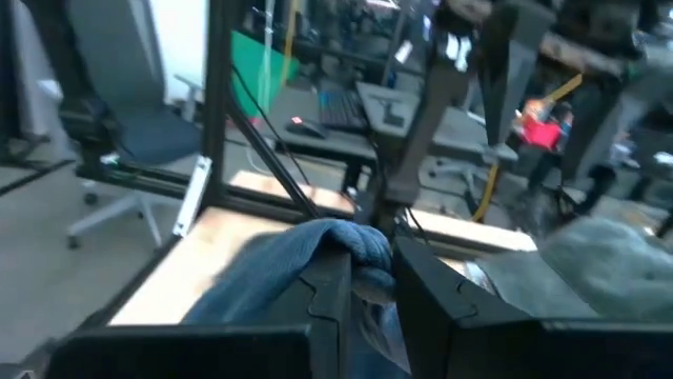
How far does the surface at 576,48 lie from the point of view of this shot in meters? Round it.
0.2 meters.
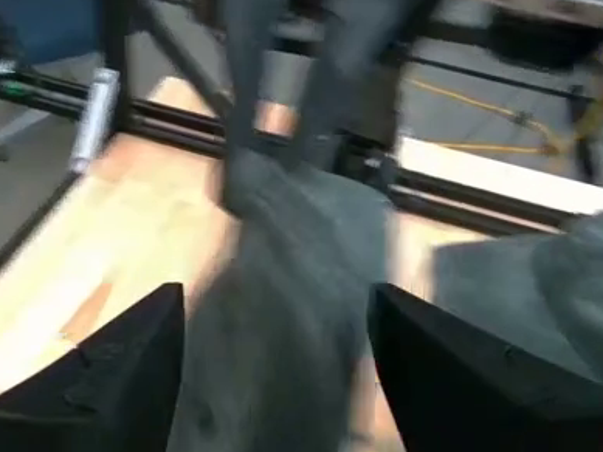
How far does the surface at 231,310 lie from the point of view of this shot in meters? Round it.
0.1 meters.
